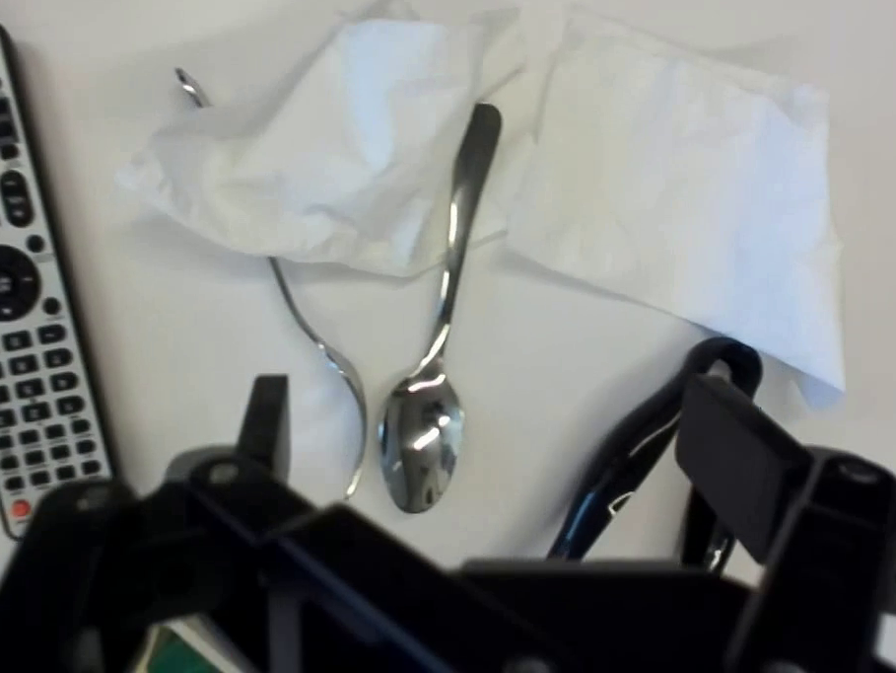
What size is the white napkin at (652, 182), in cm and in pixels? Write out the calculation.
Real size ≈ 14.8 cm
Edge pixels: (538, 145), (840, 244)
Size in pixels = √((840 − 538)² + (244 − 145)²) = 318 px
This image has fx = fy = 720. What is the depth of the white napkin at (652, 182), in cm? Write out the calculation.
Distance from the camera = focal length × real size ÷ size in pixels = 720 × 14.8 ÷ 318 = 33.5 cm
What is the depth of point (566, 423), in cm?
33.4
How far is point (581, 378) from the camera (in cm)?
33.2
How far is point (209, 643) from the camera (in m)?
0.258
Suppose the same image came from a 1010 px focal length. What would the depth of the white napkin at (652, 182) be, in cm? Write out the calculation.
Distance from the camera = focal length × real size ÷ size in pixels = 1010 × 14.8 ÷ 318 = 47.0 cm
